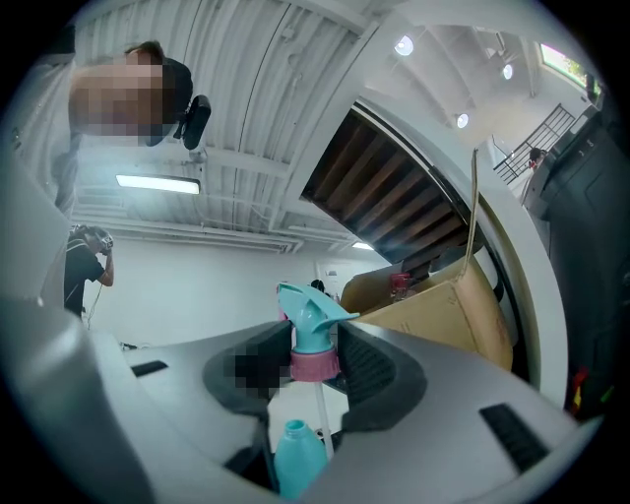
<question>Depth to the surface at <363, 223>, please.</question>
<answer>2048 millimetres</answer>
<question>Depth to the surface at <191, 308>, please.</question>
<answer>1801 millimetres</answer>
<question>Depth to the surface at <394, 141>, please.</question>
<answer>1190 millimetres</answer>
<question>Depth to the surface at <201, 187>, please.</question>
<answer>1453 millimetres</answer>
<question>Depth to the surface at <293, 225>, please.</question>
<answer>2384 millimetres</answer>
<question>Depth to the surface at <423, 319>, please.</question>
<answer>287 millimetres</answer>
